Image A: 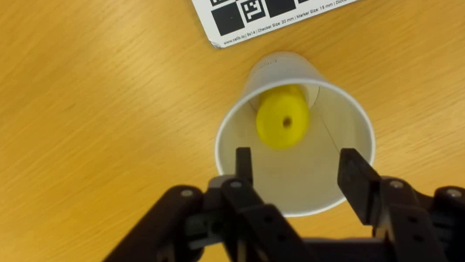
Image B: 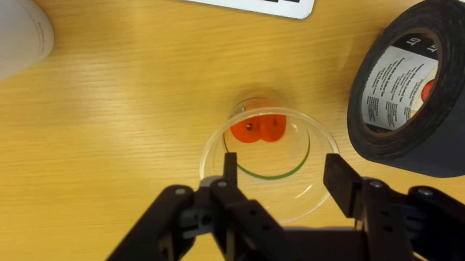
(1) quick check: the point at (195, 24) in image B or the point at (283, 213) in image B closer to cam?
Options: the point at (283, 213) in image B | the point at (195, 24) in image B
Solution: the point at (195, 24) in image B
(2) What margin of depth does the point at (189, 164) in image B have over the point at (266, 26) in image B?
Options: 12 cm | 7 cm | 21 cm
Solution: 7 cm
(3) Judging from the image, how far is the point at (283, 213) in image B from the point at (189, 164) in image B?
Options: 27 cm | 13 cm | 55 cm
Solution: 13 cm
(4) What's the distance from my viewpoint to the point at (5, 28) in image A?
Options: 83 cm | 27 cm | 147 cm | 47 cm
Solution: 27 cm
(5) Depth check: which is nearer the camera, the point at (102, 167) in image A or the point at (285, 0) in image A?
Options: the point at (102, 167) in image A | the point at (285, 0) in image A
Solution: the point at (285, 0) in image A
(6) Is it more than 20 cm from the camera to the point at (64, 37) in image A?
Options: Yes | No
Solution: Yes
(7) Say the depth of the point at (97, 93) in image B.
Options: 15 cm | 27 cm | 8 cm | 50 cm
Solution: 27 cm
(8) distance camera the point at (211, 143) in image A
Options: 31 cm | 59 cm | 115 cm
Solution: 31 cm
